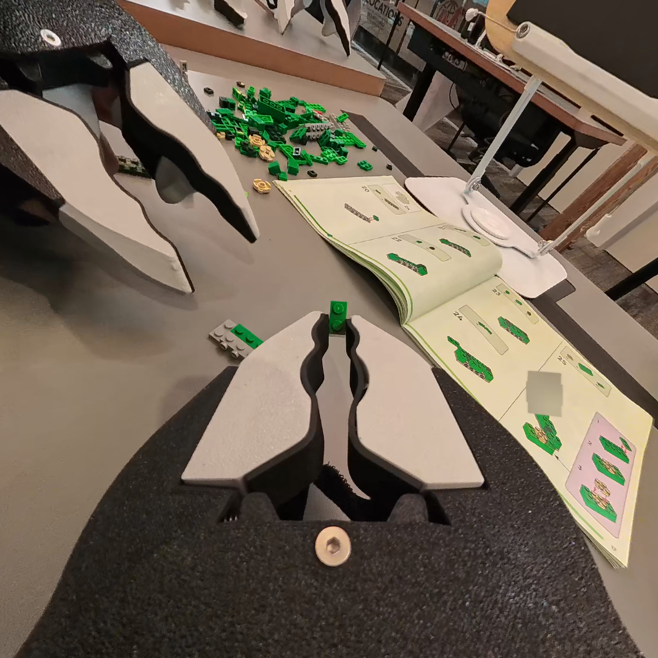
<question>Where along the depth axis is the spot at (62, 42), counting from the camera (metres)? Tell me briefly.</question>
<answer>About 0.128 metres.</answer>
<question>Give an estimate of the distance between the small green plate at (338, 315) and the spot at (486, 185). Answer in metres. Answer in a sentence.</question>
<answer>They're about 2.706 metres apart.</answer>
<question>Tell me the distance from the viewpoint to the small green plate at (338, 315). Answer in metres. Tell me briefly.</question>
<answer>0.139 metres or so.</answer>
